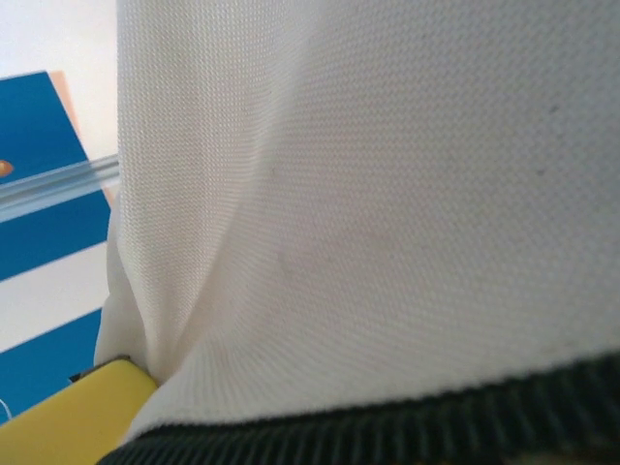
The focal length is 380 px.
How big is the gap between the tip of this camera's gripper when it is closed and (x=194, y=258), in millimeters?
41

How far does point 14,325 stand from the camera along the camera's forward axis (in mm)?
609

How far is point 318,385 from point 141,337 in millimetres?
67

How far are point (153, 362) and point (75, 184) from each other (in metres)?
0.701

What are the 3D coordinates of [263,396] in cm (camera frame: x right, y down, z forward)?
(-0.8, 2.7, 6.3)

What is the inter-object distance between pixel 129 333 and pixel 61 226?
2.242ft

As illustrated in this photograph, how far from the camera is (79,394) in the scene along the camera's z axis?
0.091 meters

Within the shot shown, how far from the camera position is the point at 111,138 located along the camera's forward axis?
0.629m

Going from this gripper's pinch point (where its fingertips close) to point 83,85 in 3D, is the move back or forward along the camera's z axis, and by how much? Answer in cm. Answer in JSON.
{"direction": "forward", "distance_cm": 39.7}

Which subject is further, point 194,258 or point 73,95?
point 73,95

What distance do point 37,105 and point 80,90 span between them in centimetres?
5.7

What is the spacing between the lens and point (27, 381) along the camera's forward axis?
59.6cm

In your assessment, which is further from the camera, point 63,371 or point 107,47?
point 63,371

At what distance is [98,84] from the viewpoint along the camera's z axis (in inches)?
19.73

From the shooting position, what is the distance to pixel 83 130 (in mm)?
580

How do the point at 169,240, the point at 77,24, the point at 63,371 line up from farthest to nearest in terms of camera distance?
the point at 63,371 → the point at 77,24 → the point at 169,240

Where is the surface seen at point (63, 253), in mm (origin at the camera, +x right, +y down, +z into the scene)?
(-428, 36, 661)

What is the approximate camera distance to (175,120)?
0.093 metres

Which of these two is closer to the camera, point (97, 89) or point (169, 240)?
point (169, 240)

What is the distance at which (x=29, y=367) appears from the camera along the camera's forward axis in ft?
1.972

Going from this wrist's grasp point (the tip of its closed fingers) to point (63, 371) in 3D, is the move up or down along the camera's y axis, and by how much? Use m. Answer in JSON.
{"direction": "down", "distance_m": 0.193}

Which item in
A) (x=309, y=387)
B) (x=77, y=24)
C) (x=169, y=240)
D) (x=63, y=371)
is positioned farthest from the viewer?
(x=63, y=371)

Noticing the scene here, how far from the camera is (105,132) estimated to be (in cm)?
60.6

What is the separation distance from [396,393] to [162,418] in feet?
0.124

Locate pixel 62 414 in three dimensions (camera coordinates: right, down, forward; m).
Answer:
(-0.057, 0.042, 0.087)

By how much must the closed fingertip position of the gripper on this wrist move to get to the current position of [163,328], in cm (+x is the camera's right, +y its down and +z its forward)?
(-4.0, -0.8, 0.7)
